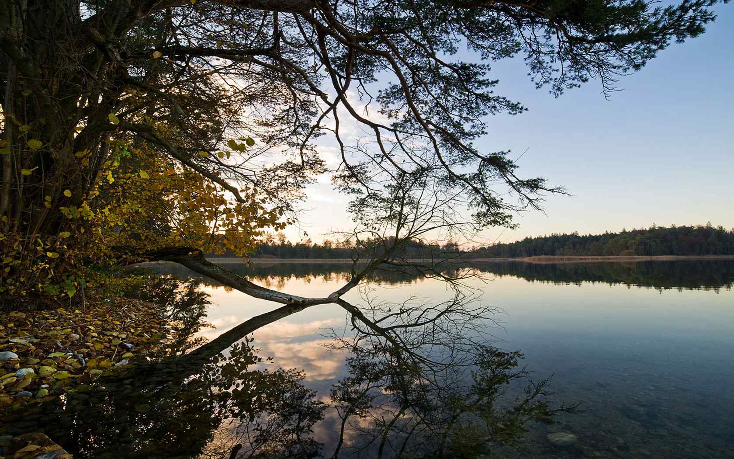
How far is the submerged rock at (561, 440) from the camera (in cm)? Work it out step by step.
Edge pixels: (546, 438), (577, 438)
True size: about 24.9 cm
Size in the image = 577 - 546 = 31 px
Focal length: about 350 px
Distance from the camera = focal length * true size / size in the image = 350 * 24.9 / 31 = 281.1 cm
